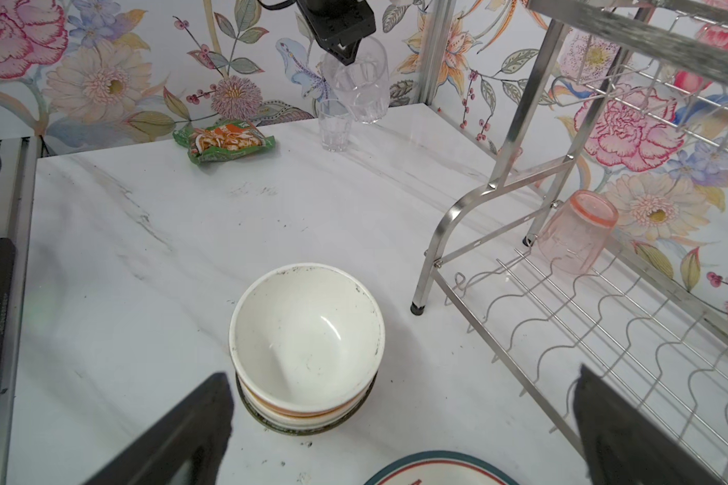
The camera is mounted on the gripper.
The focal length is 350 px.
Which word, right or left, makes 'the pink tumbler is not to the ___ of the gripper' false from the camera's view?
right
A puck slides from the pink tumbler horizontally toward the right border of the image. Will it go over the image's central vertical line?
no
